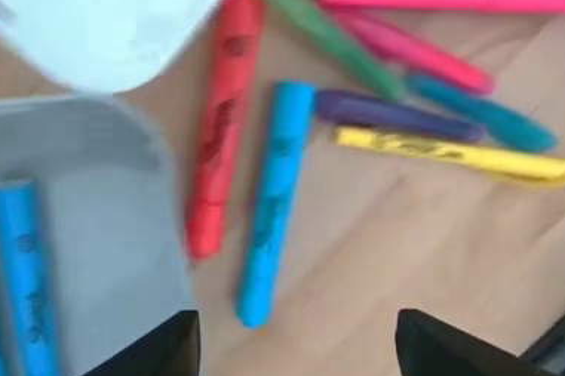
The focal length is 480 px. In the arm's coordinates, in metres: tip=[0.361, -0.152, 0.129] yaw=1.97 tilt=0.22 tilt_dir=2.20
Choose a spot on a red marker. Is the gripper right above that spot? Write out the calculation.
Red marker: at (223, 122)
Spot straight below the gripper: (225, 217)
Gap right in the picture ≈ -0.001 m
Gap up in the picture ≈ 0.043 m
Picture right, in the arm's axes = (cos(yaw), sin(yaw)) = (cos(1.97), sin(1.97)) = (-0.389, 0.921)
Picture up, in the arm's axes = (-sin(yaw), cos(yaw)) = (-0.921, -0.389)
Move = gap right × picture right + gap up × picture up = -0.001 × (-0.389, 0.921) + 0.043 × (-0.921, -0.389) = (-0.039, -0.018) m
New position = tip + move = (0.361, -0.152) + (-0.039, -0.018) = (0.322, -0.170) m
Distance to move = √((-0.039)² + (-0.018)²) = 0.043 m
Lined up (within 0.02 m)? 0.043 ≥ 0.02, so no
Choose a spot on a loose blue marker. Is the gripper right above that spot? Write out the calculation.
Loose blue marker: at (270, 203)
Spot straight below the gripper: (225, 217)
Gap right in the picture ≈ 0.022 m
Gap up in the picture ≈ 0.006 m
Picture right, in the arm's axes = (cos(yaw), sin(yaw)) = (cos(1.97), sin(1.97)) = (-0.389, 0.921)
Picture up, in the arm's axes = (-sin(yaw), cos(yaw)) = (-0.921, -0.389)
Move = gap right × picture right + gap up × picture up = 0.022 × (-0.389, 0.921) + 0.006 × (-0.921, -0.389) = (-0.014, 0.018) m
New position = tip + move = (0.361, -0.152) + (-0.014, 0.018) = (0.347, -0.134) m
Distance to move = √((-0.014)² + 0.018²) = 0.023 m
Lined up (within 0.02 m)? 0.023 ≥ 0.02, so no
